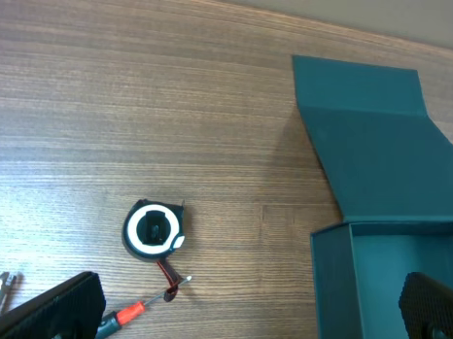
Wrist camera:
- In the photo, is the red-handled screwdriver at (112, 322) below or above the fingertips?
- Below.
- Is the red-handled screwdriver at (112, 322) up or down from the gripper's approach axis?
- Down.
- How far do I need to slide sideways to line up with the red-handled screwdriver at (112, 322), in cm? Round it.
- Left: 12 centimeters.
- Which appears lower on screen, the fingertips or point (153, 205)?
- The fingertips.
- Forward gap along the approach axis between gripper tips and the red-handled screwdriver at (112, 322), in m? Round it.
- Roughly 0.12 meters.
